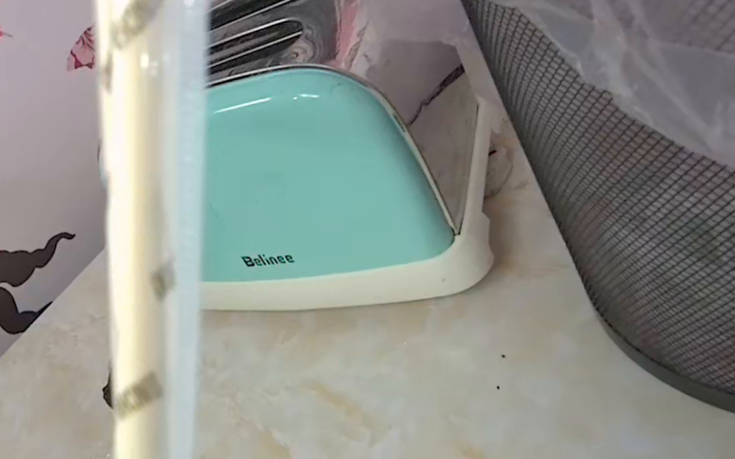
relative depth the point at (2, 316) wrt the point at (621, 166) = 0.379 m
the point at (621, 166) ↔ the point at (563, 327) distance = 0.175 m
the point at (563, 327) depth (from camera) = 0.465 m
sensor-to-point at (319, 15) distance = 0.436 m
real distance the point at (319, 15) to the point at (2, 316) = 0.528 m
